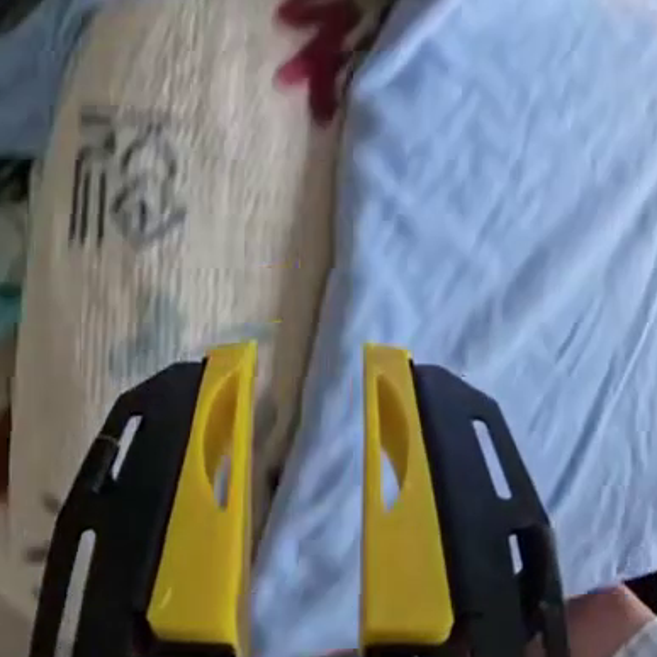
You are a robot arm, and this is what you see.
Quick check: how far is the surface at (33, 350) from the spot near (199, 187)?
roughly 5.4 in
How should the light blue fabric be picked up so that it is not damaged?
It should be pinched gently at an edge or fold and lifted slowly to avoid snagging or stretching it.
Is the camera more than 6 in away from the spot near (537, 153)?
yes
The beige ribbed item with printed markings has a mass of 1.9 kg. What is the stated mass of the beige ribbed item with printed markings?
The stated mass of the beige ribbed item is 1.9 kg.
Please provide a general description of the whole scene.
A light blue, wrinkled fabric lies on the right, beside a beige, ribbed item bearing dark and red printed markings. The yellow and black jaws of a gripper extend into the foreground. Part of a person's hand or wrist is visible near the lower right corner.
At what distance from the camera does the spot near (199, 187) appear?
roughly 9.4 in
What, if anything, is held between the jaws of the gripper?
Nothing visible
